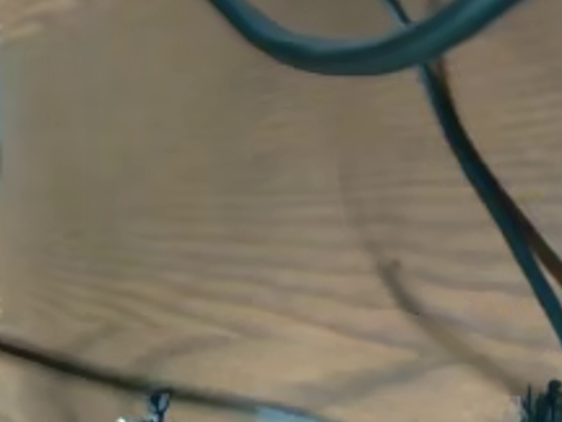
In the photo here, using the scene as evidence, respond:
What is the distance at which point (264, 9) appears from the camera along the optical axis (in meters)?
0.331

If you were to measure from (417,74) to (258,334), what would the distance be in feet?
0.395

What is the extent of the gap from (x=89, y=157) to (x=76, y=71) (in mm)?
57

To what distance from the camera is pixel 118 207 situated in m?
0.431

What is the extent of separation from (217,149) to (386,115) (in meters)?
0.104

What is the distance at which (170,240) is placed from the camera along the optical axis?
0.385 meters

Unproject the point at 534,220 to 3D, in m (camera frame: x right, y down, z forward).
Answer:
(0.067, 0.002, 0.220)

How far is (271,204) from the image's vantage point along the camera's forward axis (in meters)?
0.320

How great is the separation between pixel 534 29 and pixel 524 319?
7.7 centimetres

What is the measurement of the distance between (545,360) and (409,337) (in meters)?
0.050

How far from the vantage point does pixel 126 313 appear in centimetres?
41.7

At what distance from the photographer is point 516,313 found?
0.223m

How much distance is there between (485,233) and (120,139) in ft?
0.803

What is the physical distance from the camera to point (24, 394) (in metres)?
0.525

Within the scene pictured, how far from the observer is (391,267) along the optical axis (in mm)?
265

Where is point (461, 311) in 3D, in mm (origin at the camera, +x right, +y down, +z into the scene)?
(52, 29, 239)

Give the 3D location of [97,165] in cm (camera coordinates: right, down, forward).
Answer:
(-9.6, -2.4, 45.5)

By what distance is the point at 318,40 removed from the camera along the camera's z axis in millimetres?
301
